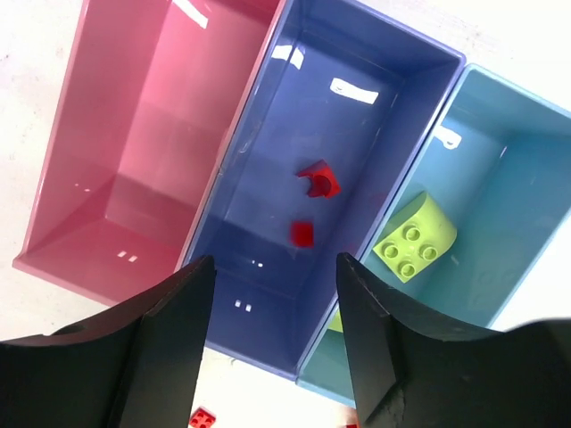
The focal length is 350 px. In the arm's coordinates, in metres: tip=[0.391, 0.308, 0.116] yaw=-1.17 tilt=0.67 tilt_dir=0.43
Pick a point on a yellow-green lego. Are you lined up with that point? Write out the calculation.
Yellow-green lego: at (419, 234)
Where the gripper would land if lowered straight down: (282, 221)
Gap right in the image ~ 0.080 m
Gap up in the image ~ -0.003 m
Image right, in the arm's axes = (cos(yaw), sin(yaw)) = (cos(-1.17), sin(-1.17)) = (0.390, -0.921)
Image up, in the arm's axes = (-sin(yaw), cos(yaw)) = (0.921, 0.390)
Move = gap right * image right + gap up * image up = 0.080 * (0.390, -0.921) + (-0.003) * (0.921, 0.390) = (0.028, -0.075) m
Goal = tip + move = (0.391, 0.308) + (0.028, -0.075) = (0.419, 0.233) m
Length of the move = sqrt(0.028**2 + (-0.075)**2) = 0.080 m
Lined up (within 0.02 m)? 0.080 >= 0.02, so no
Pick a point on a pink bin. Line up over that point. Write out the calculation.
Pink bin: at (161, 73)
Where the gripper would land if lowered straight down: (282, 221)
Gap right in the image ~ -0.070 m
Gap up in the image ~ 0.091 m
Image right, in the arm's axes = (cos(yaw), sin(yaw)) = (cos(-1.17), sin(-1.17)) = (0.390, -0.921)
Image up, in the arm's axes = (-sin(yaw), cos(yaw)) = (0.921, 0.390)
Move = gap right * image right + gap up * image up = -0.070 * (0.390, -0.921) + 0.091 * (0.921, 0.390) = (0.057, 0.100) m
Goal = tip + move = (0.391, 0.308) + (0.057, 0.100) = (0.448, 0.408) m
Length of the move = sqrt(0.057**2 + 0.100**2) = 0.115 m
Lined up before the move (within 0.02 m)? 0.115 >= 0.02, so no
